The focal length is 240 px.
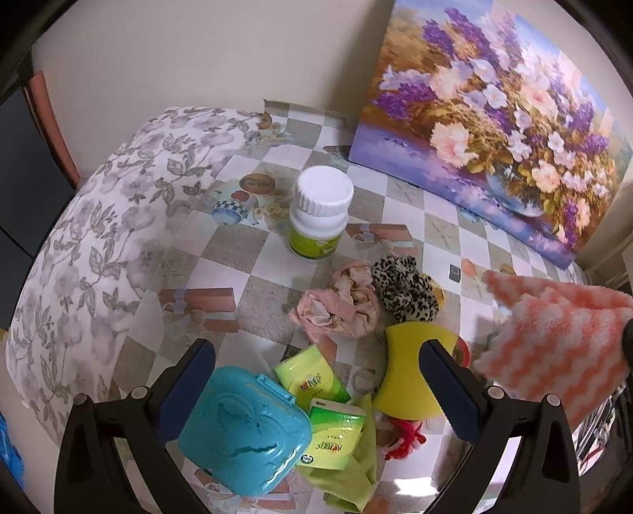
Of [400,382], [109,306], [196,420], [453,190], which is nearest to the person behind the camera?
[196,420]

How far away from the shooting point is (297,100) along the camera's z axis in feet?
1.294

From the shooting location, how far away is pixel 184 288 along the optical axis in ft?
0.806

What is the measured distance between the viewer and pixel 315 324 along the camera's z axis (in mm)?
233

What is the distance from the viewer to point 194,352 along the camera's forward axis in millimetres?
90

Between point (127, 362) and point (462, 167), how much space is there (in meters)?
0.538

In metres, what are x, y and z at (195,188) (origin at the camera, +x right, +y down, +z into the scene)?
(-0.175, -0.122, 0.309)

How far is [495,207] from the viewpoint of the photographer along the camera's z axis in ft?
1.115

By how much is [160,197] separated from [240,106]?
0.940ft

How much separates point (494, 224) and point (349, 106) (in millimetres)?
359

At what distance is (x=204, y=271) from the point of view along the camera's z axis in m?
0.258

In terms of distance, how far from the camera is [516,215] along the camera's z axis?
1.088 ft

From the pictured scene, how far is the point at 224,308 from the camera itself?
0.798 ft

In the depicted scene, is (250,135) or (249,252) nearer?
(249,252)

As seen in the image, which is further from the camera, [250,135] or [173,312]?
[250,135]

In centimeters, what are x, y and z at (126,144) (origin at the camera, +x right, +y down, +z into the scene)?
(-40.8, -27.5, 35.0)

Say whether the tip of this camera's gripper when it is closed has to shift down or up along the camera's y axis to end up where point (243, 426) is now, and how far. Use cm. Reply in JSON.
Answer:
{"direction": "down", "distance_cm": 6.1}

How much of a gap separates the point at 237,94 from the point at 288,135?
0.580 ft

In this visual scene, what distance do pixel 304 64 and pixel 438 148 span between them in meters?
0.284

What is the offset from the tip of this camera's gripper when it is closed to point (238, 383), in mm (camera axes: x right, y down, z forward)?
(-49, 37, 8)

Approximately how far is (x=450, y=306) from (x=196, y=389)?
0.298m

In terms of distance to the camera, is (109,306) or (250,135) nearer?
(109,306)

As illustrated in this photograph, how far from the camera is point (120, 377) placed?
0.187m

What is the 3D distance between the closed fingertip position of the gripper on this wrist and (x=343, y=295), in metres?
0.114

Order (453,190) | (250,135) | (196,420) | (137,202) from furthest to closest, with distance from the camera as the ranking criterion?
(250,135) → (453,190) → (137,202) → (196,420)

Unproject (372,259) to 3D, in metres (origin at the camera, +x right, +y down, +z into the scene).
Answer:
(0.070, -0.015, 0.294)

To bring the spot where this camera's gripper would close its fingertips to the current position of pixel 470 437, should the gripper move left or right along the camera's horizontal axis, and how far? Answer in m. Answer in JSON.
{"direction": "right", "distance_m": 0.054}
